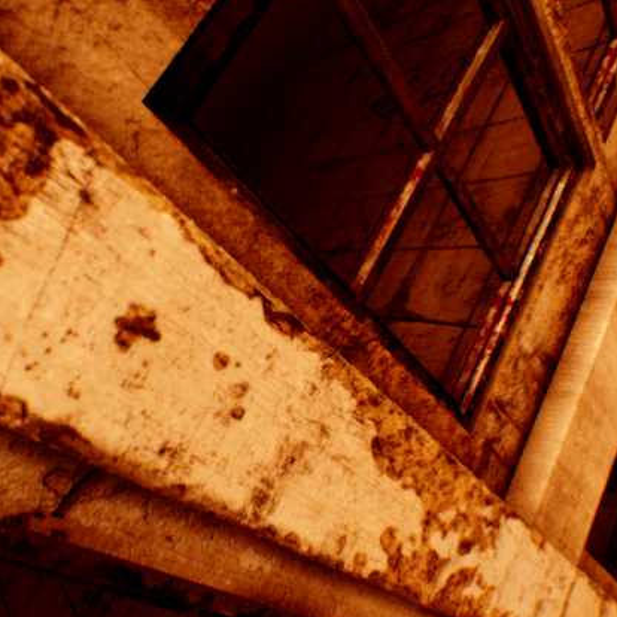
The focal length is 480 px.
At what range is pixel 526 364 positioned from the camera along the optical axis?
200 cm

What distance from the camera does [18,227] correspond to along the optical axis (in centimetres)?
61

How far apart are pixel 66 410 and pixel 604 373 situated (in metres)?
2.31

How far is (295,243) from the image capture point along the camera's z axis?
4.05 feet

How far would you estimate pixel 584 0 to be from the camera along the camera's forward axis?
3807 mm

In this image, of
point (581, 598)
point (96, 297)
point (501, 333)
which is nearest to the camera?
point (96, 297)

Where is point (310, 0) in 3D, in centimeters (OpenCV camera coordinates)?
(0, -555, 917)

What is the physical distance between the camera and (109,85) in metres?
0.86

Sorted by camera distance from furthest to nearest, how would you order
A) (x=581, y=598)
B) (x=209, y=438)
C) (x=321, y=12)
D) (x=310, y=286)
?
(x=321, y=12) → (x=581, y=598) → (x=310, y=286) → (x=209, y=438)

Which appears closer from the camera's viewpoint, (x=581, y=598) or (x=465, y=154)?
(x=581, y=598)

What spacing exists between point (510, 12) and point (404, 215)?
882 mm

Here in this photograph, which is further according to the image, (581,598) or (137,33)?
(581,598)

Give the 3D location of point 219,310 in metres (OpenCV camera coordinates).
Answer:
(-0.15, 0.01, 0.81)

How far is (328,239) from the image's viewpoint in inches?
162

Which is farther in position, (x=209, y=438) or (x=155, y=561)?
(x=155, y=561)

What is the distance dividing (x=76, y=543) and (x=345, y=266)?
10.1 feet

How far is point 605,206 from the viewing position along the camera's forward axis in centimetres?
237

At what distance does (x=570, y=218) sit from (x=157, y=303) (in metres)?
1.99

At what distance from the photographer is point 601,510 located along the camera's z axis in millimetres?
4362

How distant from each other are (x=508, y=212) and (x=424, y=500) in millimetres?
2258

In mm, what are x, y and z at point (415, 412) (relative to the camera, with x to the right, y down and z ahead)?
(337, 337, 1527)

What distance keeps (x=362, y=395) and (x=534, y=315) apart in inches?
49.0

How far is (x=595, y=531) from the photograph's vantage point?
14.1 feet
